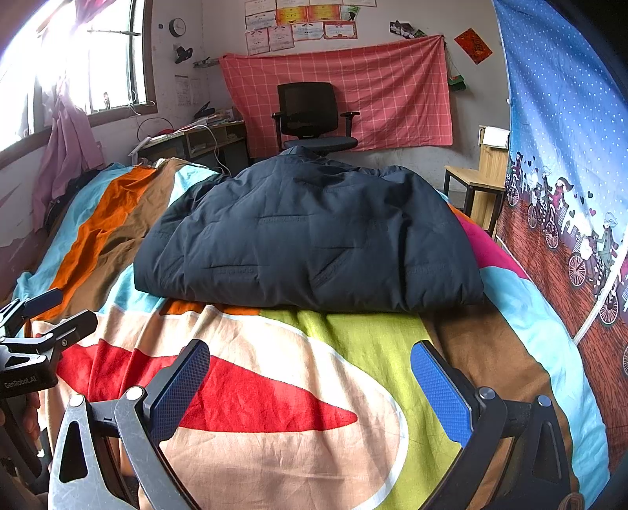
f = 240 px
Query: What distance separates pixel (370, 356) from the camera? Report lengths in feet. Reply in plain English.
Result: The distance between the lens and pixel (370, 356) is 0.8 ft.
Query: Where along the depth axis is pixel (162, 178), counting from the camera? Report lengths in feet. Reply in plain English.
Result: From the viewpoint of this photo, pixel (162, 178) is 2.4 ft away.
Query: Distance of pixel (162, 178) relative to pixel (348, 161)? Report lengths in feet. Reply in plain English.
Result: The Euclidean distance from pixel (348, 161) to pixel (162, 178) measures 5.3 ft.
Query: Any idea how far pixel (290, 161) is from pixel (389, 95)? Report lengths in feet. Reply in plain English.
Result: Taking depth into account, pixel (290, 161) and pixel (389, 95) are 6.1 ft apart.
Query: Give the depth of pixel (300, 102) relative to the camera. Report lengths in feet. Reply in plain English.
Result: The range from the camera to pixel (300, 102) is 4.9 ft.
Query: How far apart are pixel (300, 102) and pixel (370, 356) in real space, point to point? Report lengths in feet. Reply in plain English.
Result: The segment joining pixel (300, 102) and pixel (370, 356) has a length of 6.1 ft.
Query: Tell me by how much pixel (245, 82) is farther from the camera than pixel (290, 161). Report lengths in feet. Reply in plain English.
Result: The extra depth of pixel (245, 82) over pixel (290, 161) is 3.7 ft.
